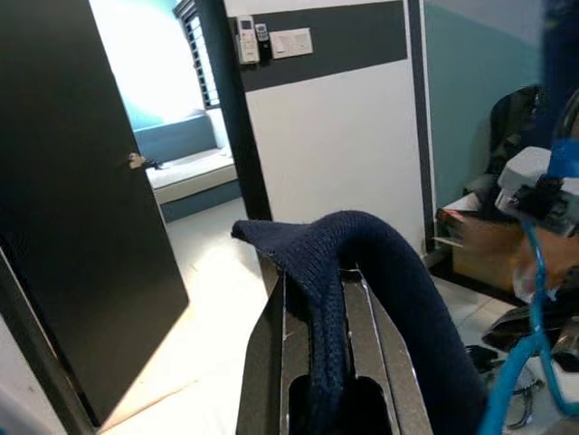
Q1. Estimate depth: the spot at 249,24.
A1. 1067 mm

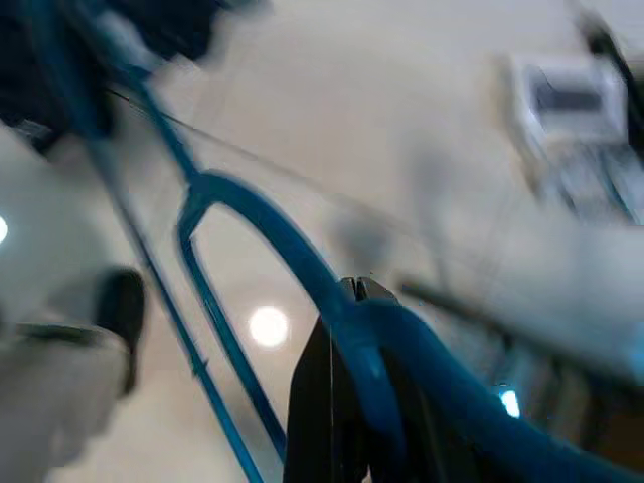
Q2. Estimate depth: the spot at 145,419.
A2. 602 mm

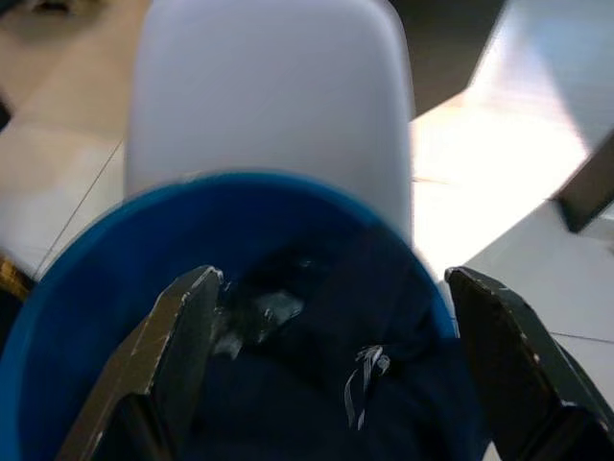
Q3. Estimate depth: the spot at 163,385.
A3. 73 mm

